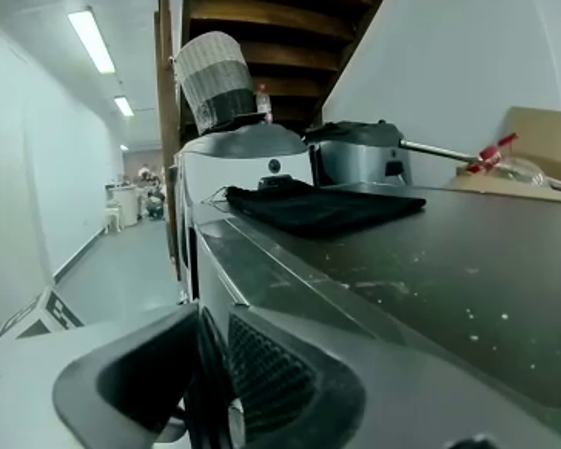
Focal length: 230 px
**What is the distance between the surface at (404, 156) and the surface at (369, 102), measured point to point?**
around 64 cm

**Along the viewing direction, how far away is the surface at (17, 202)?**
around 97 cm

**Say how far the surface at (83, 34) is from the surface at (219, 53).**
around 157 cm

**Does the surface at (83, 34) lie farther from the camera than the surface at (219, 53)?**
yes

